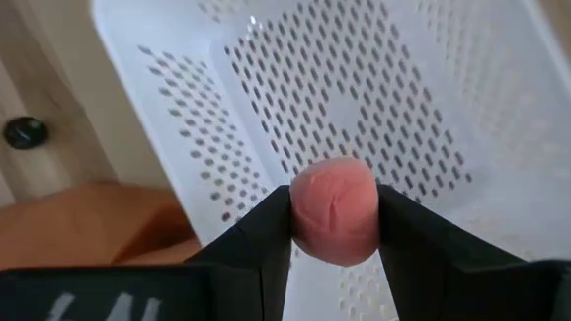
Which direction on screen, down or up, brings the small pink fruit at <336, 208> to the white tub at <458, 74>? up
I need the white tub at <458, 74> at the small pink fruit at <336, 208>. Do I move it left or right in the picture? left
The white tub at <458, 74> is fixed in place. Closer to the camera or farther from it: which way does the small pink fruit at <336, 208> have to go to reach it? farther
